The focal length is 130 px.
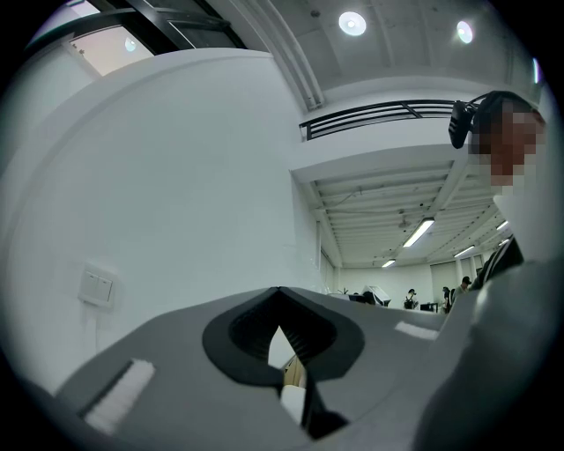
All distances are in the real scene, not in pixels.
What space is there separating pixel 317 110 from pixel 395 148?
232.2cm

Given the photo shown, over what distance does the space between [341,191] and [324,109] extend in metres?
1.97

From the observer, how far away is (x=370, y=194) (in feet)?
5.45

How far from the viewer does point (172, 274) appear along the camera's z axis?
322 mm

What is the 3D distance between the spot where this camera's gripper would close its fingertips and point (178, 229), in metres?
0.42

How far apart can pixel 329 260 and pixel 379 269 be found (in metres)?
2.93

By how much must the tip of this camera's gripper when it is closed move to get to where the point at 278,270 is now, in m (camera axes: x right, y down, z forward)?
(-0.026, 0.268, 0.782)

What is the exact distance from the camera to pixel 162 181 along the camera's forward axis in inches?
12.49

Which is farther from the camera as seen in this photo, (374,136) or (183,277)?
(374,136)

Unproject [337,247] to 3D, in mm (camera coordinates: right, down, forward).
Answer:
(1574, 639, 3580)

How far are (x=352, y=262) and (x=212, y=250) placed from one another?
19.932ft

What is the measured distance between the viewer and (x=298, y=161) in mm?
1224

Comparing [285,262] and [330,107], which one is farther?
[330,107]

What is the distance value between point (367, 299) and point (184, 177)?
0.66 m

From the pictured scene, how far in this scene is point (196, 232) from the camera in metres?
0.42

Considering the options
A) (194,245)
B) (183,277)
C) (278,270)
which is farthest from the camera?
(278,270)

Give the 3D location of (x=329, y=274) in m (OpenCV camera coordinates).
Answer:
(1.499, 1.573, 3.914)

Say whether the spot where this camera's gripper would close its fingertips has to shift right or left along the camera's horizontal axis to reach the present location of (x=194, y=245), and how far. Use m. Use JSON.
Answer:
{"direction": "left", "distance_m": 0.306}

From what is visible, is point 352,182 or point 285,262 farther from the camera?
point 352,182

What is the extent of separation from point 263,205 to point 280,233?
0.892 ft

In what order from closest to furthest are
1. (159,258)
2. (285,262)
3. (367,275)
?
1. (159,258)
2. (285,262)
3. (367,275)

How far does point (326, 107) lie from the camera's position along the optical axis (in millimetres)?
2192

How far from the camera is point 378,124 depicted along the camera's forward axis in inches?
38.18

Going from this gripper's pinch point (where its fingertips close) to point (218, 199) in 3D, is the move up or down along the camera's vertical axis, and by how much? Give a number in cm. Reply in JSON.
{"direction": "up", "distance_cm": 15.7}

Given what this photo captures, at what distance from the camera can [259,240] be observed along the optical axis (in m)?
0.73

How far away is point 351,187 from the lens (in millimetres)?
1644

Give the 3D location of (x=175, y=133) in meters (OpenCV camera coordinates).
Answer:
(-0.374, -0.323, 0.340)
